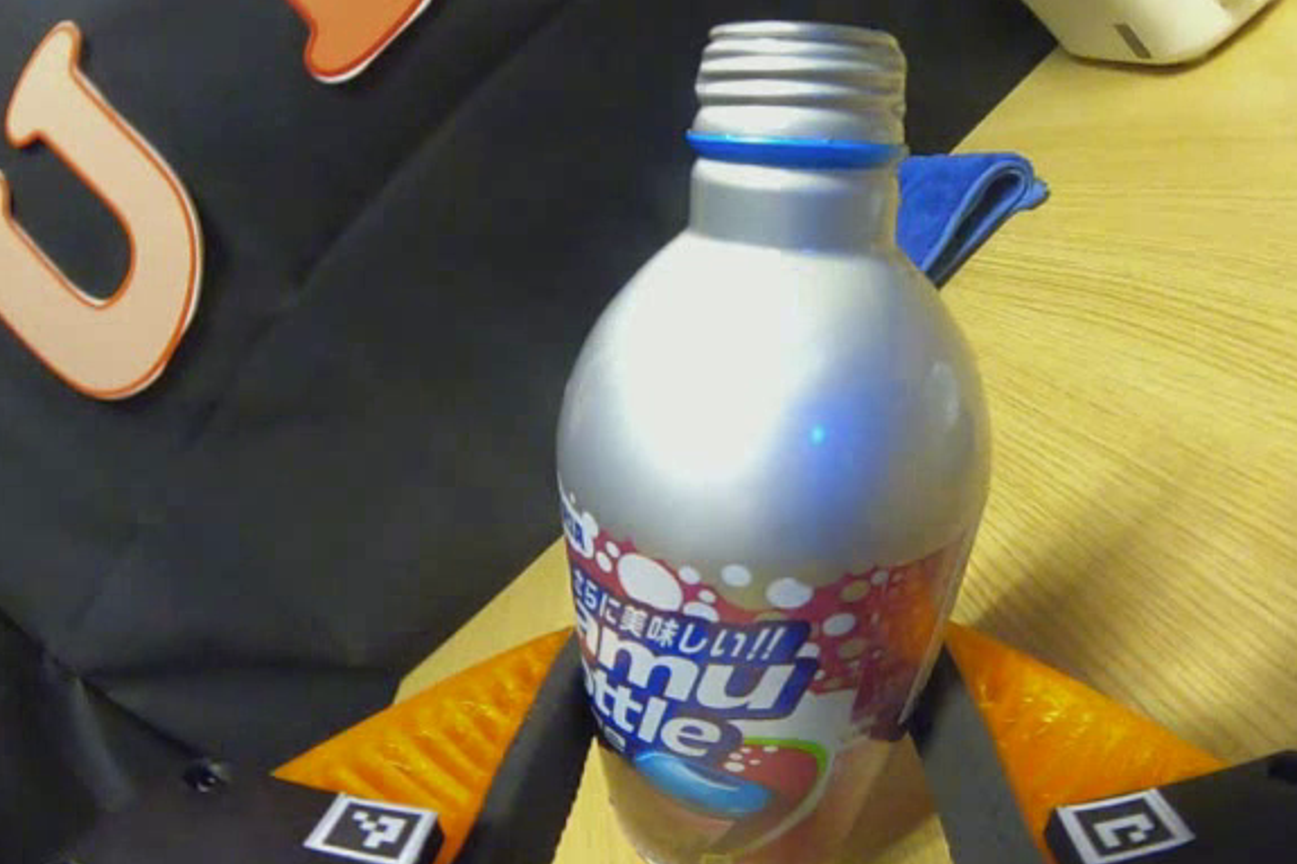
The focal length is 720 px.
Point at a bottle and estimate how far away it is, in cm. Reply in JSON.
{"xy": [770, 441], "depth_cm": 8.0}
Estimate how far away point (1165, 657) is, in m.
0.155
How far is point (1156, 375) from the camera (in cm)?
23.3
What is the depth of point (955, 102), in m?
0.527
